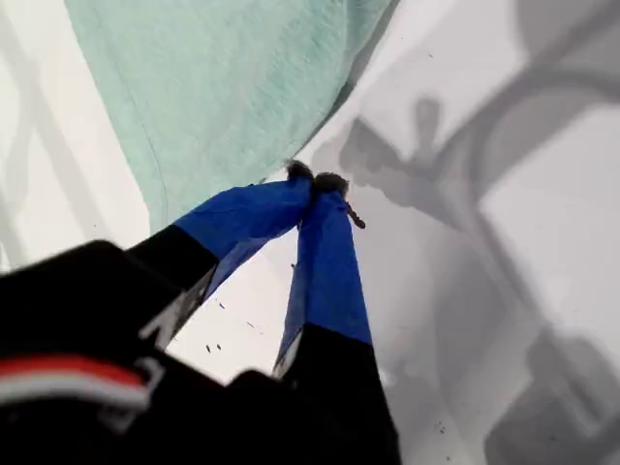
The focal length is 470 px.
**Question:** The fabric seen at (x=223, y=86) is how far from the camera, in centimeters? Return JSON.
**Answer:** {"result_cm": 23.7}

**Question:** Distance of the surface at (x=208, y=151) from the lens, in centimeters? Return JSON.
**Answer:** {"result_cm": 25.4}

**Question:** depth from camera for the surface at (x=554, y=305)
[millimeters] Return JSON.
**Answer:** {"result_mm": 161}

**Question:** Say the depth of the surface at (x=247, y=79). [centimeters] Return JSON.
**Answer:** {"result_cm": 22.5}

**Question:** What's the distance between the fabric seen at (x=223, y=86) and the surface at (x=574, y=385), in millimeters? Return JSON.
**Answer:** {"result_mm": 196}

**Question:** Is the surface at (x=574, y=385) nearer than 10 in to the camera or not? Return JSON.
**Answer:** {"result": true}

